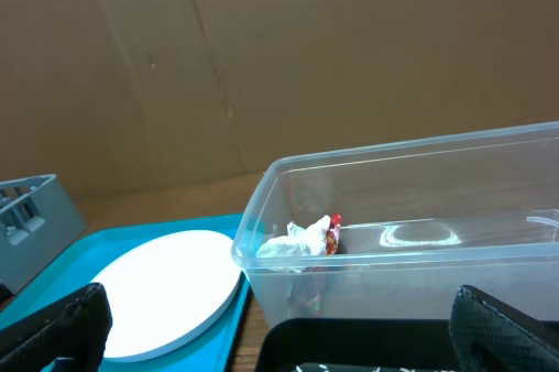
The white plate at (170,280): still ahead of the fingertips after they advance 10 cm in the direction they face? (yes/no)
Yes
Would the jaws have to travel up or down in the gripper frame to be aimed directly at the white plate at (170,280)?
Down
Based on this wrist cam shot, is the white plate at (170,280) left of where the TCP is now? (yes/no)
Yes
